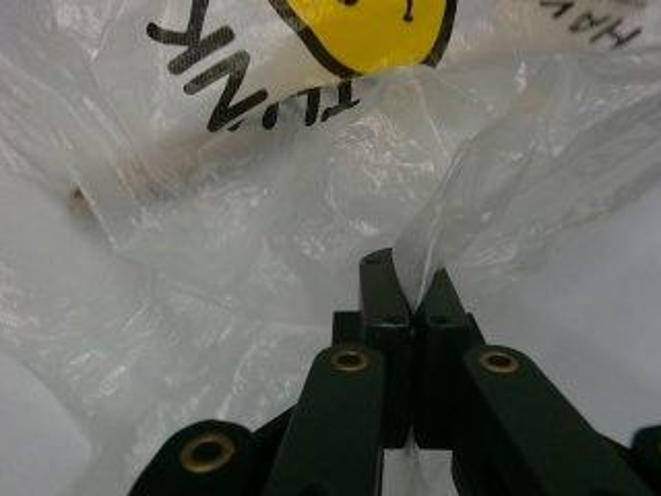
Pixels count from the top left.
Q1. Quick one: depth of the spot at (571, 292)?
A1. about 6.9 inches

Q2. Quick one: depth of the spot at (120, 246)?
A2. about 7.0 inches

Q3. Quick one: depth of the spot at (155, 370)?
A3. about 6.0 inches

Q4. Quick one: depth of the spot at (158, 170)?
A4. about 7.3 inches

